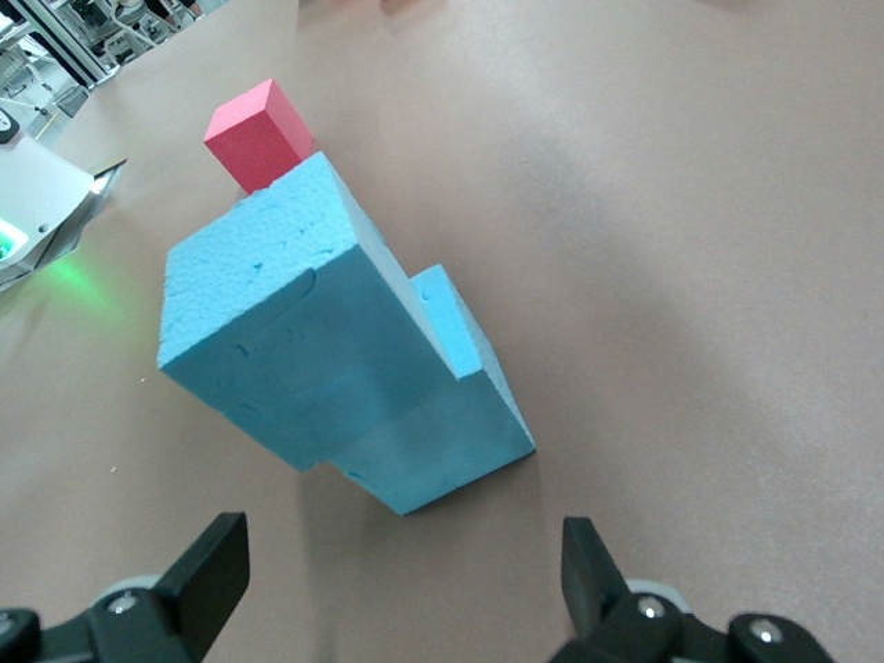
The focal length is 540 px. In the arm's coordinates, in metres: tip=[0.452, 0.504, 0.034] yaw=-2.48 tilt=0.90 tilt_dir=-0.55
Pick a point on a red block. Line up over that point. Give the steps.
Red block: pixel (258, 137)
Spot straight below the gripper: (463, 566)
Gap right in the picture ~ -0.143 m
Gap up in the picture ~ 0.333 m
Picture right, in the arm's axes = (cos(yaw), sin(yaw)) = (cos(-2.48), sin(-2.48)) = (-0.789, -0.614)
Picture up, in the arm's axes = (-sin(yaw), cos(yaw)) = (0.614, -0.789)
Move = gap right * picture right + gap up * picture up = -0.143 * (-0.789, -0.614) + 0.333 * (0.614, -0.789) = (0.317, -0.175) m
New position = tip + move = (0.452, 0.504) + (0.317, -0.175) = (0.769, 0.329) m
Length of the move = sqrt(0.317**2 + (-0.175)**2) = 0.362 m
Lined up before the move (within 0.02 m)? 0.362 >= 0.02, so no
